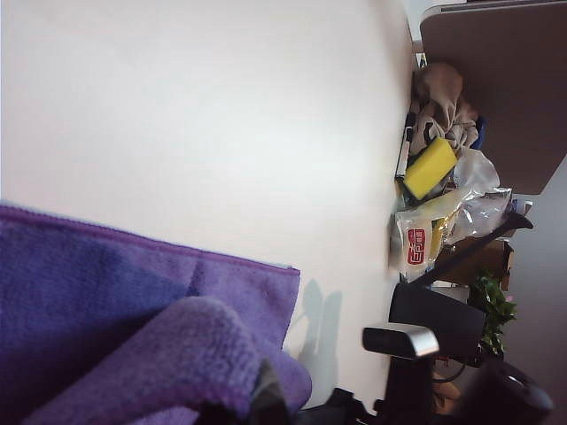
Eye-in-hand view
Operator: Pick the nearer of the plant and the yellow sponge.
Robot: the yellow sponge
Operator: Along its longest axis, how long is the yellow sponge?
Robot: around 4.4 inches
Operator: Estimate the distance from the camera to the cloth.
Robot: around 7.5 inches
